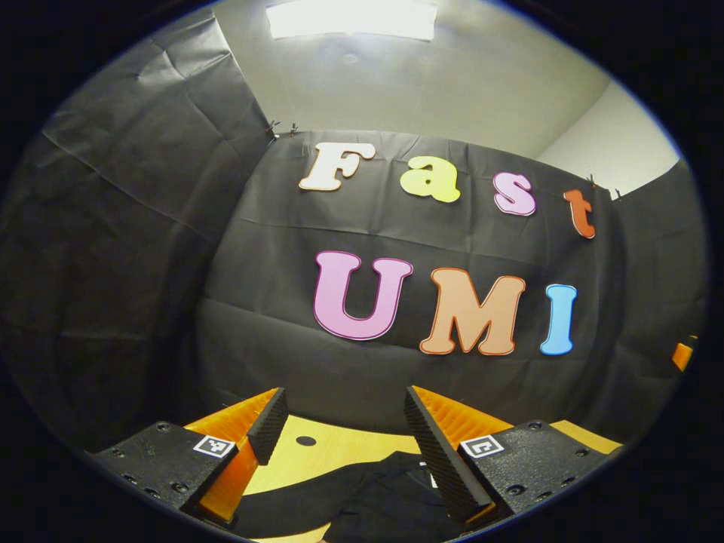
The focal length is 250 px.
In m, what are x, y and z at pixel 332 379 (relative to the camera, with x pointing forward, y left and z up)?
(0.638, 0.085, -0.364)

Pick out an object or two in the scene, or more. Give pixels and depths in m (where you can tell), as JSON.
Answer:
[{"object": "wooden table", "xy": [319, 452], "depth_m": 0.421}, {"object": "black garment", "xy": [364, 498]}, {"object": "black cloth wall", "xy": [289, 302], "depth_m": 0.713}]

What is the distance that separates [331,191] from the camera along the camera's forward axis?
0.85 meters

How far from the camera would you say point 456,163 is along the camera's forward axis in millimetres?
837

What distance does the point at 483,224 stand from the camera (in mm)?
740

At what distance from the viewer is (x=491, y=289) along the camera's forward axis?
0.67m

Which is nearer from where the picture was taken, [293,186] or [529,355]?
[529,355]

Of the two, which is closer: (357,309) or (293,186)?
(357,309)

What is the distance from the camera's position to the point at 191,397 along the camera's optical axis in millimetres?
615

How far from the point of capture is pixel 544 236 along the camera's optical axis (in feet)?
2.31

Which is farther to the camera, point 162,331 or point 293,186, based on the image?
point 293,186

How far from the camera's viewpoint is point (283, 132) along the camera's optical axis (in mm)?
1068

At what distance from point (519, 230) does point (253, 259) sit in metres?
0.96

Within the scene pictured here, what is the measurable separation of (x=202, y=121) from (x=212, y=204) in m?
0.36

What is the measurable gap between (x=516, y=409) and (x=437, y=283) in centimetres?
57.3

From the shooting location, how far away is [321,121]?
139.5 centimetres

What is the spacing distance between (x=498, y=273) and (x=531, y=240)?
0.22 meters

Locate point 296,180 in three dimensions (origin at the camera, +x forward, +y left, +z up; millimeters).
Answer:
(900, 269, 429)
